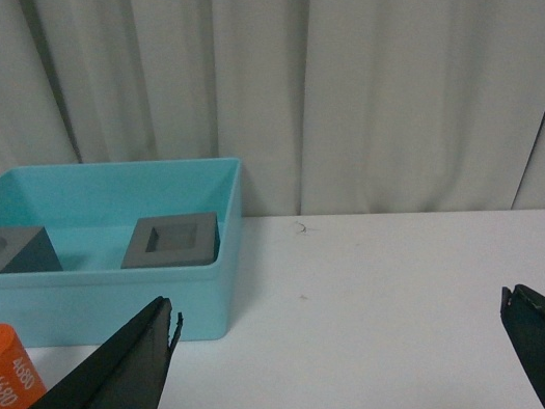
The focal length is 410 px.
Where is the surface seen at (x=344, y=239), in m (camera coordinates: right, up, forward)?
(0.099, -0.048, 0.566)

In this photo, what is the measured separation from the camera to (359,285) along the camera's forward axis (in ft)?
1.60

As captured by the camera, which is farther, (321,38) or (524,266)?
(524,266)

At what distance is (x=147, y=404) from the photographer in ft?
0.28

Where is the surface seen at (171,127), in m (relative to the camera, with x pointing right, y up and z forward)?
(-0.132, 0.101, 0.548)

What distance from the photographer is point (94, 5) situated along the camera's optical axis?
1.530 feet

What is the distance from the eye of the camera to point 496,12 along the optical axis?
0.45 metres

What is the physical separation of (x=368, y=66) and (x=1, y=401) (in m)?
0.48

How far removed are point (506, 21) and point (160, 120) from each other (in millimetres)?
431

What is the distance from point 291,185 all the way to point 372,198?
123 millimetres

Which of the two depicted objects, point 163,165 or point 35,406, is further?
point 163,165

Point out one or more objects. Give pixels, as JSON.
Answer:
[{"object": "box", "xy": [112, 301]}]

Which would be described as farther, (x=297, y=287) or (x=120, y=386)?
(x=297, y=287)

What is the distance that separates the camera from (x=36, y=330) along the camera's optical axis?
0.41 m

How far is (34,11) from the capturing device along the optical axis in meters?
0.50

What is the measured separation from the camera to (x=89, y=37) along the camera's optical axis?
48.0 cm

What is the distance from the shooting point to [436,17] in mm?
469

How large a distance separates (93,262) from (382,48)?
45.1 cm
